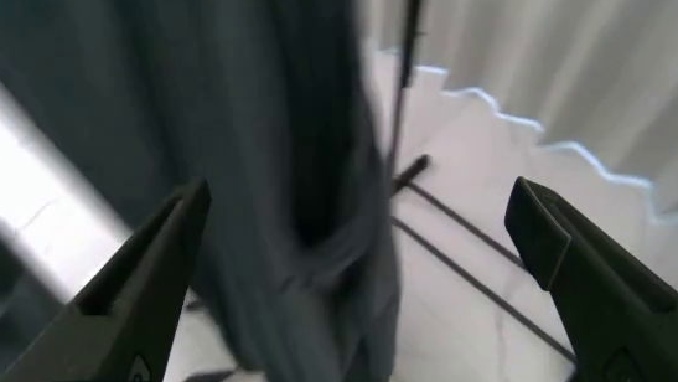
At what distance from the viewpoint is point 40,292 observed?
0.385 m

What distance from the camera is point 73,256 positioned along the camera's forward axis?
1.217 m

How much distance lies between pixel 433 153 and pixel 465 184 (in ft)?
0.535

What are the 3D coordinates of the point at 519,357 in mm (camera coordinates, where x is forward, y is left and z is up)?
(1032, -467, -432)

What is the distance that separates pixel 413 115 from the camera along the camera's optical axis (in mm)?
1532

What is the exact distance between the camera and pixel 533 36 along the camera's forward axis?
1275mm

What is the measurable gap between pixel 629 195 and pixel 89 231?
176.0cm

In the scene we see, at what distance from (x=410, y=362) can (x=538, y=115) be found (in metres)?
0.979

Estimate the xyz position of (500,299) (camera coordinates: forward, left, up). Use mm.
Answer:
(1119, -447, -303)

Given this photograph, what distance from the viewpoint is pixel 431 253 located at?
1.202 m

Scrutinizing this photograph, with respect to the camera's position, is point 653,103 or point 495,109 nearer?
point 653,103

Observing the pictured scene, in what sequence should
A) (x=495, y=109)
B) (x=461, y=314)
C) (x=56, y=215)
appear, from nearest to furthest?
1. (x=461, y=314)
2. (x=56, y=215)
3. (x=495, y=109)

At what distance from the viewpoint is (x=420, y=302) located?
112.2 centimetres

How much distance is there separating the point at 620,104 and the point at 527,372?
834 mm

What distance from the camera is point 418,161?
4.468 feet

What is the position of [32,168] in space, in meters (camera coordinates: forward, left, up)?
(1.421, 1.125, 0.084)

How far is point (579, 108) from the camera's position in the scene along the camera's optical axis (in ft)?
4.252

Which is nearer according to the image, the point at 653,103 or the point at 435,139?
the point at 653,103

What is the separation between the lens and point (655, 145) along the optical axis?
1.203 meters

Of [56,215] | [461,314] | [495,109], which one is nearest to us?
[461,314]

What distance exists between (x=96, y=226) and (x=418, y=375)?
109.2 centimetres

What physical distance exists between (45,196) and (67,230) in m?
0.190

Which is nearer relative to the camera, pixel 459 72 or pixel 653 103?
pixel 653 103
